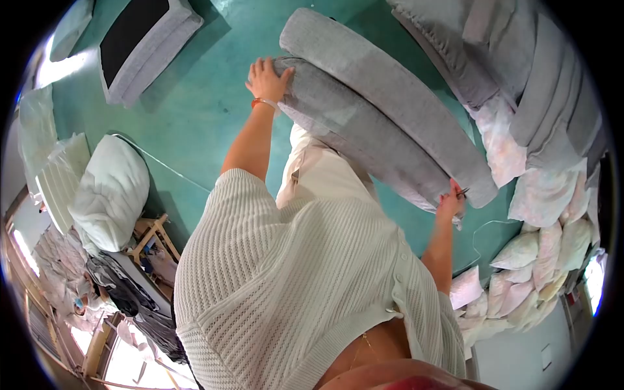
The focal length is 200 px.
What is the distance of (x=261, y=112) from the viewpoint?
36.1 centimetres

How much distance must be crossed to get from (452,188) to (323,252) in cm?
48.0

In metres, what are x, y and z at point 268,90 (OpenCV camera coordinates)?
(-0.092, -0.257, 0.394)

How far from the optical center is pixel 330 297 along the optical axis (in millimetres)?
147

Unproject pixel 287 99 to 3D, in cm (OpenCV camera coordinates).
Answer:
(-5.6, -26.2, 45.1)

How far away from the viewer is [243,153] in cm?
32.2

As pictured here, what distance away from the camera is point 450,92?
0.864 m

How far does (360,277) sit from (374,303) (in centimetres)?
3.2

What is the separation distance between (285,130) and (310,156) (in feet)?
2.489

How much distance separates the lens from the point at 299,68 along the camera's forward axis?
42.4cm

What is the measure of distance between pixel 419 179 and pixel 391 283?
437mm

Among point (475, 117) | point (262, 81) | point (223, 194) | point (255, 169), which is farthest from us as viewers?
point (475, 117)

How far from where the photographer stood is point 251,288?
12.2 centimetres

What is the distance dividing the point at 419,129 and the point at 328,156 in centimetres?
26.0

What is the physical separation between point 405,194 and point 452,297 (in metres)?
2.267

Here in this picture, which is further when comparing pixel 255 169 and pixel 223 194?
pixel 255 169

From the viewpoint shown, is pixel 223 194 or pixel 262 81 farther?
pixel 262 81

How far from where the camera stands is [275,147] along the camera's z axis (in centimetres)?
127.0

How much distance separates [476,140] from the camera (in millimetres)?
1010

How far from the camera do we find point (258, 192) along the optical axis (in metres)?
0.258

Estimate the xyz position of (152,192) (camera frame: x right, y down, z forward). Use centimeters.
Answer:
(-156.2, -10.7, 153.3)

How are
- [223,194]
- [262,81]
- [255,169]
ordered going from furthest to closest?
[262,81] > [255,169] > [223,194]
